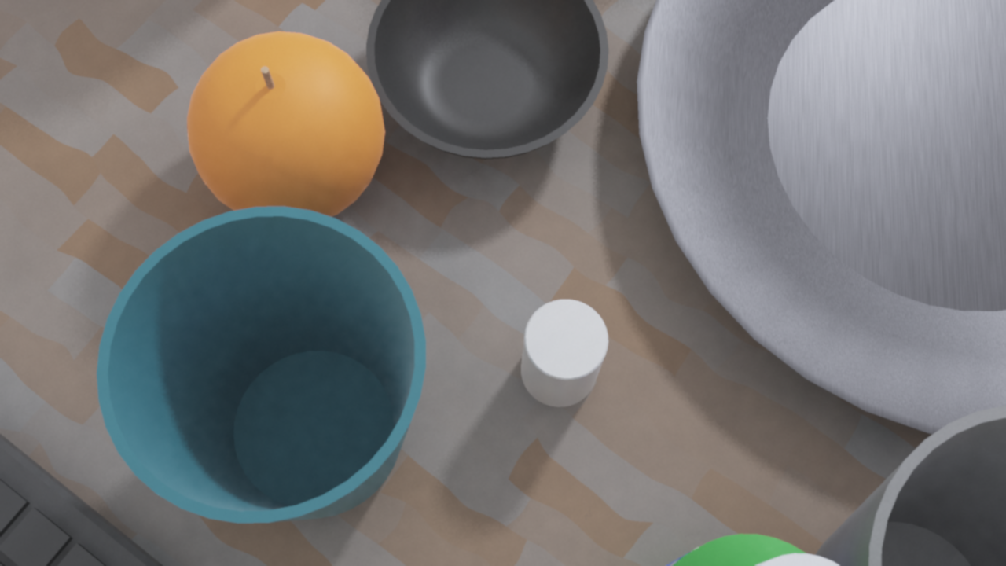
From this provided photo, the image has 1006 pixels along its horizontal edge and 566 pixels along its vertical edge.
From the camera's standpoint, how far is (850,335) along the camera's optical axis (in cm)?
38.0

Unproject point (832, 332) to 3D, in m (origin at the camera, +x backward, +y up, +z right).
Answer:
(-0.379, -0.017, 0.114)

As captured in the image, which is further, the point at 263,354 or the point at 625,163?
the point at 625,163

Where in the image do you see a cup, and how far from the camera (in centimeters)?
(263, 367), 38.1 centimeters

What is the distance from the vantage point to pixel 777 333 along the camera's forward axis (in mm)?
372

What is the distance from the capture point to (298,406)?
37.9 cm

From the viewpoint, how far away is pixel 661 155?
39.3cm

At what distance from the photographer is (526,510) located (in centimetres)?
37.2

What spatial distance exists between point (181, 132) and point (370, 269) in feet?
0.483

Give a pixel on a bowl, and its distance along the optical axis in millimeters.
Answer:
(487,71), 423 millimeters

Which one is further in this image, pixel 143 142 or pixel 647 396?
pixel 143 142

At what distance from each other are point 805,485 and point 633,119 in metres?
0.150

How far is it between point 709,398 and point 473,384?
0.273 ft

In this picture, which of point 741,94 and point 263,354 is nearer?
point 263,354

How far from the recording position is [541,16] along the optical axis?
42.3cm

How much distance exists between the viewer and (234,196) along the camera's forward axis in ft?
1.199

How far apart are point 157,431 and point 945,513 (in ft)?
0.805

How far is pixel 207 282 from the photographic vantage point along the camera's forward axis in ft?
1.056

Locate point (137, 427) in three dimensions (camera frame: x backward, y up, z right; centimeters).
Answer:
(-29.6, -3.9, -9.9)
